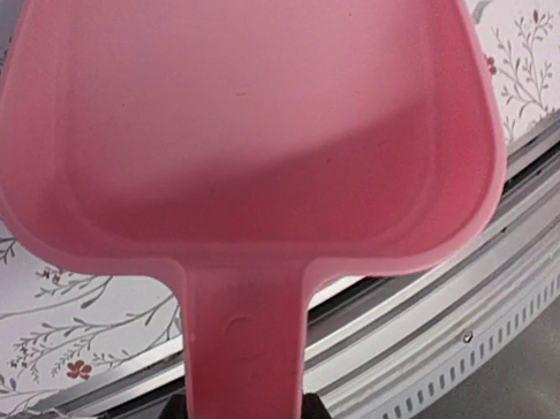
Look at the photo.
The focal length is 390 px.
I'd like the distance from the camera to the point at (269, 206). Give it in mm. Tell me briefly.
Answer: The point at (269, 206) appears at a camera distance of 113 millimetres.
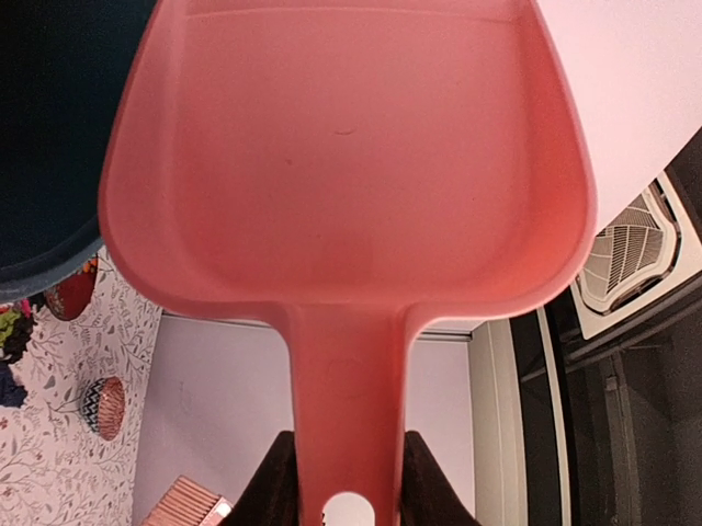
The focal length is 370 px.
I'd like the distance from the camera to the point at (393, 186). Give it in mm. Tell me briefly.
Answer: The point at (393, 186) appears at a camera distance of 115 millimetres.
